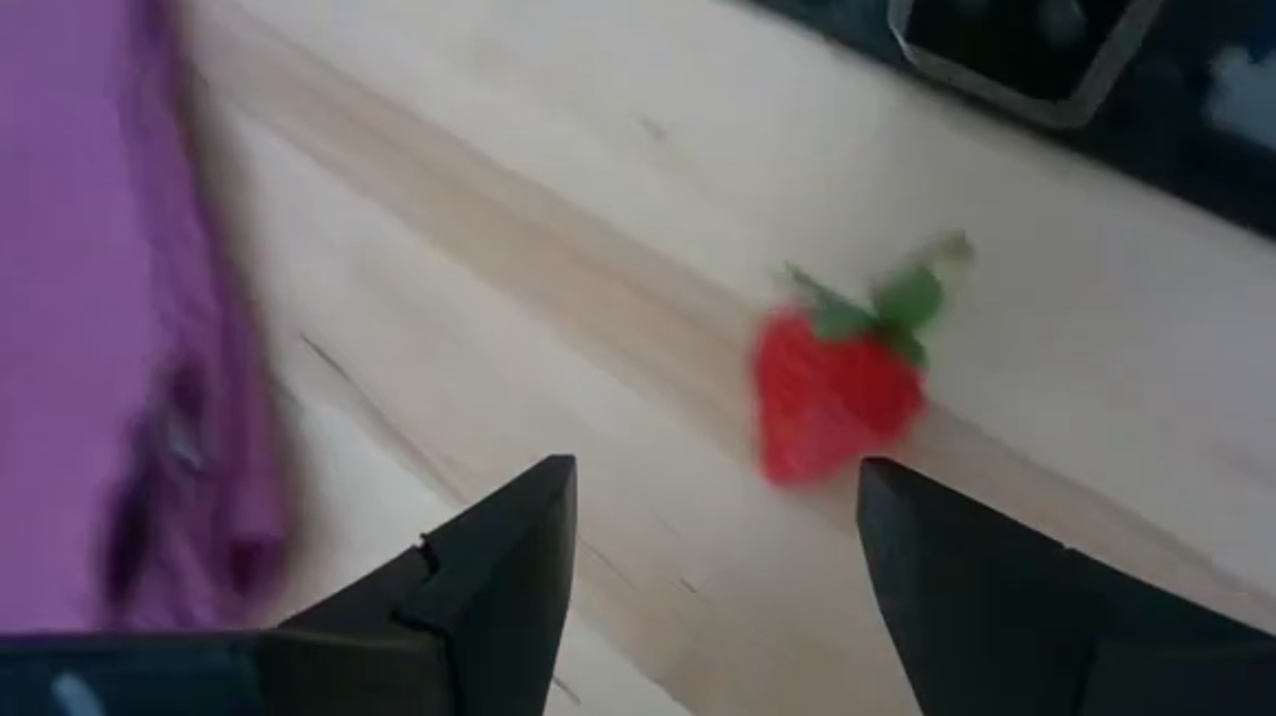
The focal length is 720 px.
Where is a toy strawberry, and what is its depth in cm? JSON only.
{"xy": [838, 388], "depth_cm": 12.3}
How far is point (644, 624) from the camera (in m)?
0.14
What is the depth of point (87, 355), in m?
0.17
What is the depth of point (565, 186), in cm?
17.7
